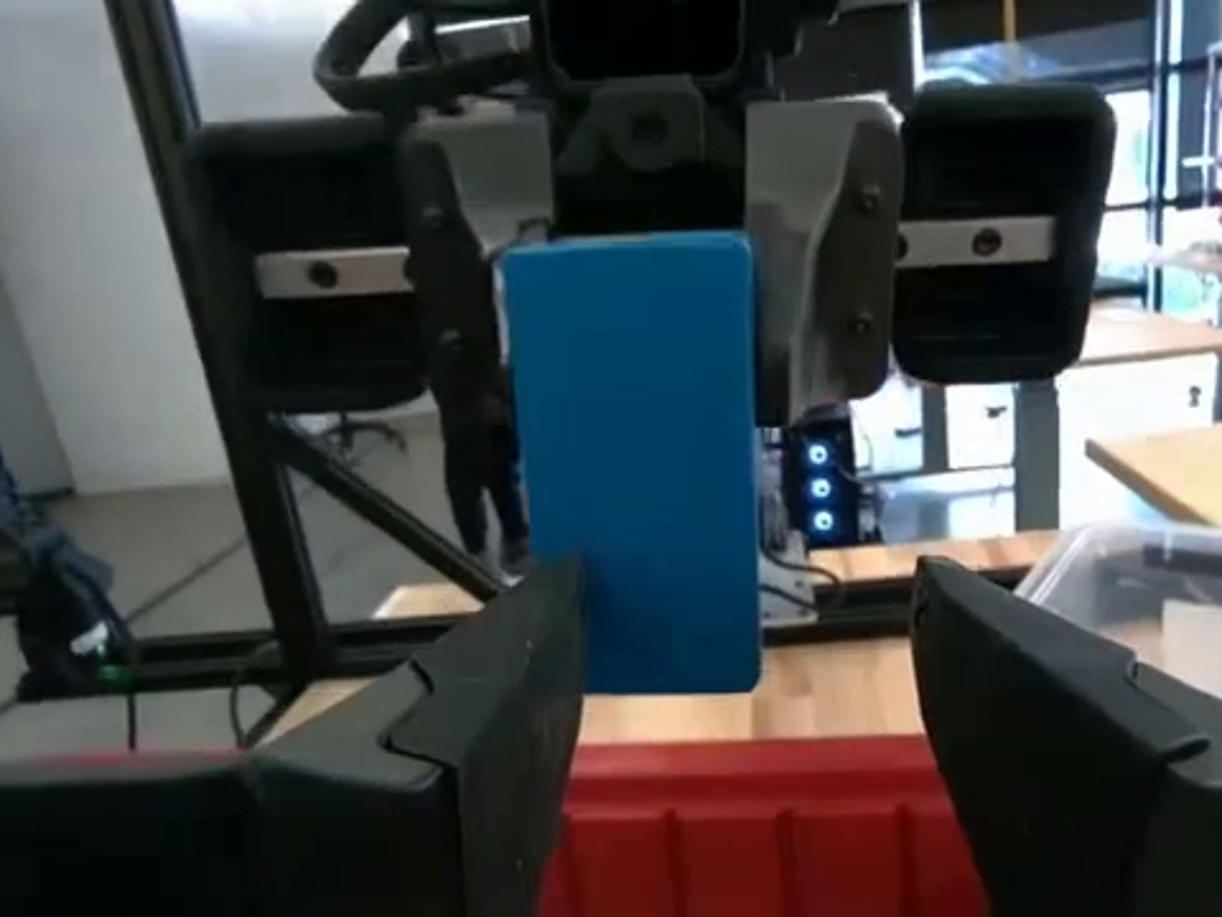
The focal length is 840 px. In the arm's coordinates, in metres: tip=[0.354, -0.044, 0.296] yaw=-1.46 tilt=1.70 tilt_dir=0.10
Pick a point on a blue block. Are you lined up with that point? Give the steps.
Blue block: at (632, 306)
Where the gripper would land if lowered vertically: (767, 592)
Offset right in the image ≈ -0.014 m
Offset up in the image ≈ 0.001 m
Image right, in the arm's axes = (cos(yaw), sin(yaw)) = (cos(-1.46), sin(-1.46)) = (0.111, -0.994)
Image up, in the arm's axes = (-sin(yaw), cos(yaw)) = (0.994, 0.111)
Move = offset right × image right + offset up × image up = -0.014 × (0.111, -0.994) + 0.001 × (0.994, 0.111) = (-0.001, 0.014) m
New position = tip + move = (0.354, -0.044) + (-0.001, 0.014) = (0.353, -0.030) m
Distance to move = √((-0.001)² + 0.014²) = 0.014 m
Lined up (within 0.02 m)? 0.014 < 0.02, so yes
